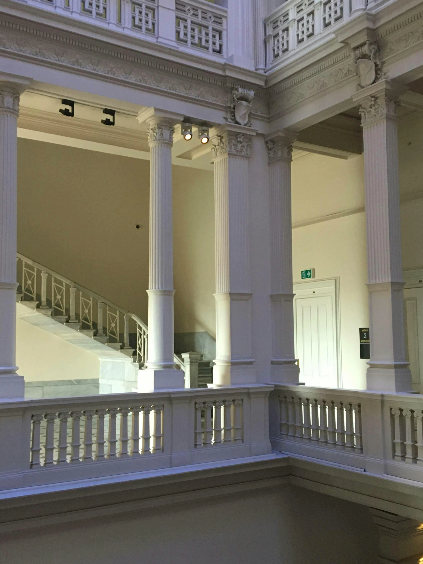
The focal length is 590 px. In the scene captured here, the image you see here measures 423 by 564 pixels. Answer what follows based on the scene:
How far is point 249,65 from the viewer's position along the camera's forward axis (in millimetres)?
7957

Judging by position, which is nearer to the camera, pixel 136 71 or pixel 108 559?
pixel 108 559

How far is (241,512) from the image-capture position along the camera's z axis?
22.0ft

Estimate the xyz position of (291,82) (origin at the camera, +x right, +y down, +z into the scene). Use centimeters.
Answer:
(106, -264, 773)

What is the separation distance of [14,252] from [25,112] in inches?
105

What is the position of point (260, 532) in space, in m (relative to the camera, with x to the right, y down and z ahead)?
(0.57, 2.90, 6.80)

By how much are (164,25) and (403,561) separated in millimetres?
7032

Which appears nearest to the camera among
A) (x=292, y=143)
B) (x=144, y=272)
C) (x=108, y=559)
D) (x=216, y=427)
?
(x=108, y=559)

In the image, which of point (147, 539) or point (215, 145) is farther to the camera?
point (215, 145)

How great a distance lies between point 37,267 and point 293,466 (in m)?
6.01

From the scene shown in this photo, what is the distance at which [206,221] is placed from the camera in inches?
492

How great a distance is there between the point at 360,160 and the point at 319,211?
1.12m

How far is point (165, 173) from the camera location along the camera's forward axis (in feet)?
23.7

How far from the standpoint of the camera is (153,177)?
7262 mm

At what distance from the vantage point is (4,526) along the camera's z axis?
528 cm

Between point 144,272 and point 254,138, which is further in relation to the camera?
point 144,272

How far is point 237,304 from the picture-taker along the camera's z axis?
7.57 meters

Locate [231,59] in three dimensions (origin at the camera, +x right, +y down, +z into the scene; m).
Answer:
(0.27, -2.92, 7.72)

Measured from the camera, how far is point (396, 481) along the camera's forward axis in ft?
18.7

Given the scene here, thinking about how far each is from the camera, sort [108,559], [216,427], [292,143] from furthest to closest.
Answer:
[292,143]
[216,427]
[108,559]

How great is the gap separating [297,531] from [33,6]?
663 cm

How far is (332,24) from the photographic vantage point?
7047mm

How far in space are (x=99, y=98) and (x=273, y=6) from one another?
126 inches
